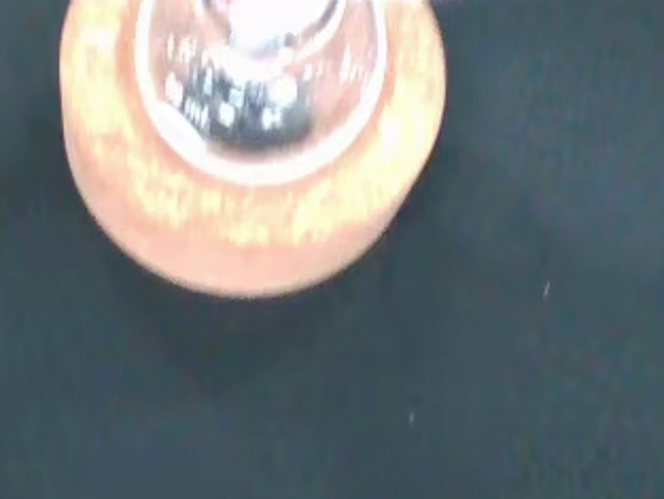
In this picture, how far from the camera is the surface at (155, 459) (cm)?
26.3 centimetres.

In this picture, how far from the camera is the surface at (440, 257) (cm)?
28.8 centimetres.

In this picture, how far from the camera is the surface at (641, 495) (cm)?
28.0 centimetres.

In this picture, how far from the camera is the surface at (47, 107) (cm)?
28.2 centimetres.

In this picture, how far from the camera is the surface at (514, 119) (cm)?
30.2 centimetres.

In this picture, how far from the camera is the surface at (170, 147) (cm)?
25.1 centimetres.

